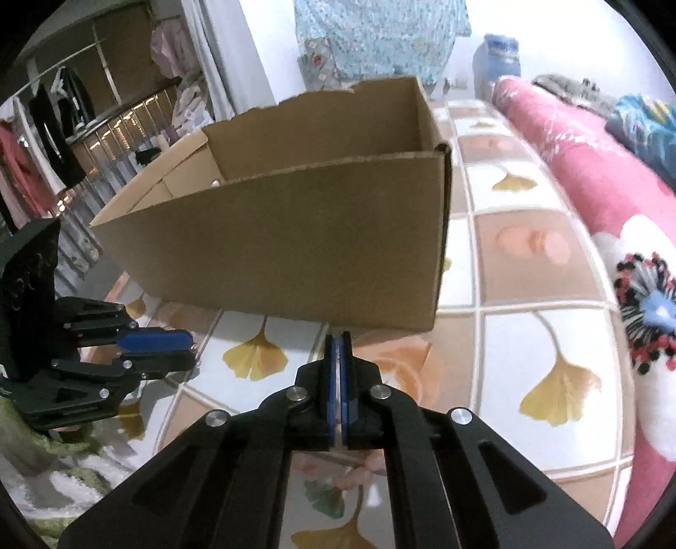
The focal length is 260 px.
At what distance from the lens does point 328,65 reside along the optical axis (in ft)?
4.842

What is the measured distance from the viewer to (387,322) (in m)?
0.152

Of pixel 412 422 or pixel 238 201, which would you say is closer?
pixel 412 422

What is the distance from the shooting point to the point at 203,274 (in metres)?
0.160

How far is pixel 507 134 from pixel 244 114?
14.53 inches

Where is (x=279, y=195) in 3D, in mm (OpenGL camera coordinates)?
(-20, 31, -92)

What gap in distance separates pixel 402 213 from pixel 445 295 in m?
0.096

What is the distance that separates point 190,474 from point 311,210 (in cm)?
9.4

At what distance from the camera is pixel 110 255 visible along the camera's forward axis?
191mm

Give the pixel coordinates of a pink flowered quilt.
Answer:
[592, 178]

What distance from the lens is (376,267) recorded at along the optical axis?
0.114 metres

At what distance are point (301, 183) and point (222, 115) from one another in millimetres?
2007

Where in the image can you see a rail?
[65,66]

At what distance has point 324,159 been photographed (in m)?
0.301

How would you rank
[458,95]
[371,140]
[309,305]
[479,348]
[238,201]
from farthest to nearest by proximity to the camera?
[458,95]
[371,140]
[309,305]
[479,348]
[238,201]

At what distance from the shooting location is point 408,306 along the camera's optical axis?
0.438 ft

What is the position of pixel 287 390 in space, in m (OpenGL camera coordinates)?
(-0.016, -0.037, -0.080)

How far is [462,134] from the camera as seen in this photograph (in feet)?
1.027

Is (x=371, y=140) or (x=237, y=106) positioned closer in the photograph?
(x=371, y=140)

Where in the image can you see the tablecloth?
(549, 380)
